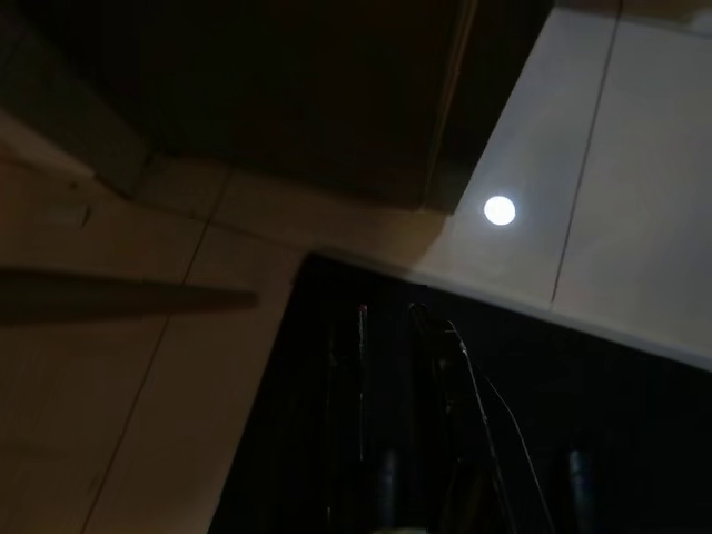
the surface at (155, 160) depth estimate (mm) = 819
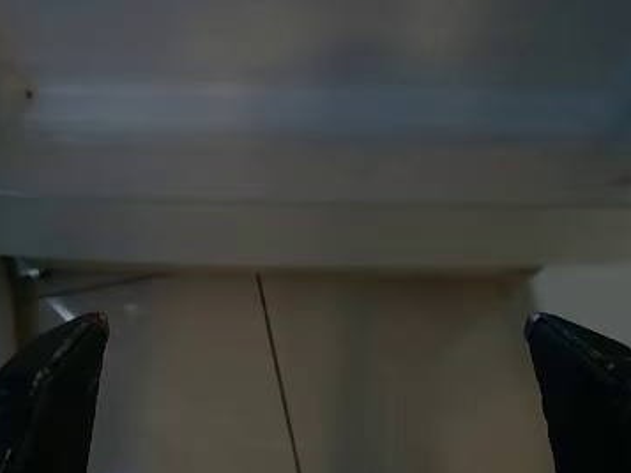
the surface at (29, 92) depth estimate (mm) = 430
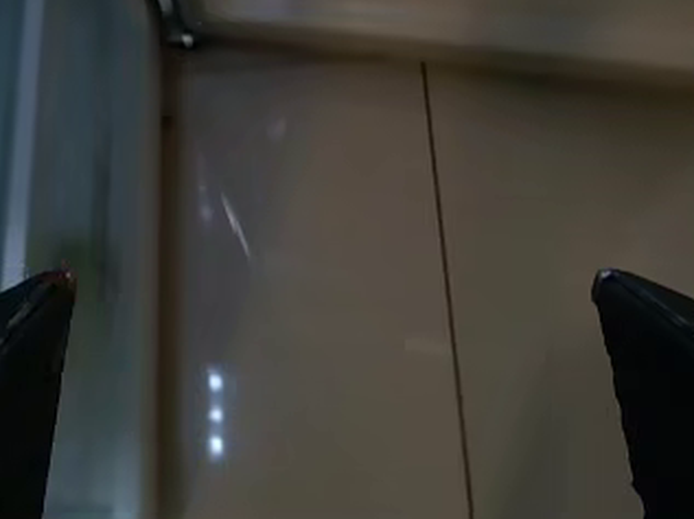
the surface at (143, 101) depth estimate (mm) = 759
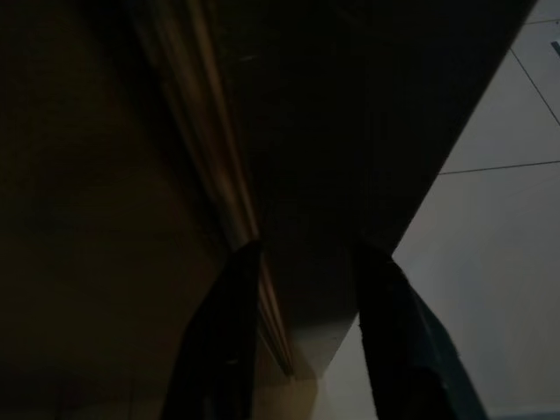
the surface at (269, 393) depth estimate (mm) = 732
